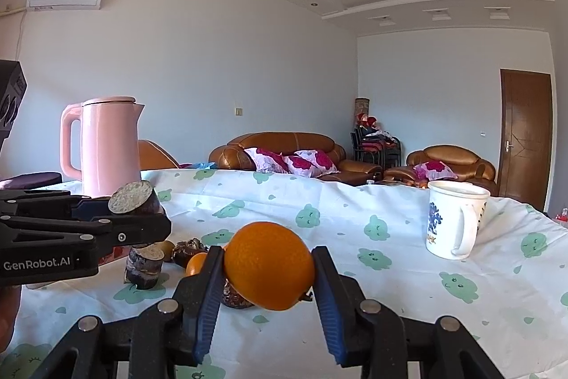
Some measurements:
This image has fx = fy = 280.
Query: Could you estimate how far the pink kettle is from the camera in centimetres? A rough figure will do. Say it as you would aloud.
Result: Forty-seven centimetres.
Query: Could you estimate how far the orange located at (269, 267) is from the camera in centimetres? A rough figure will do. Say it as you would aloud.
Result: Ten centimetres.
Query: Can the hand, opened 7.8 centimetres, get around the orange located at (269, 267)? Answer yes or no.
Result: Yes.
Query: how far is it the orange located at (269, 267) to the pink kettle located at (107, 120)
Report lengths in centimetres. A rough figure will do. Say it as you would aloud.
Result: Fifty-one centimetres.
